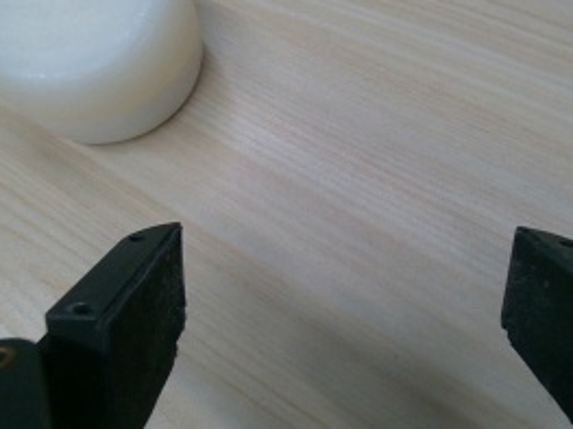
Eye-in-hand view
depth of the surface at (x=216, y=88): 16 cm
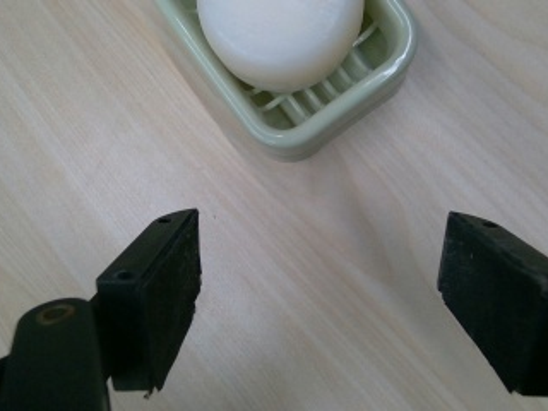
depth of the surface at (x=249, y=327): 19 cm
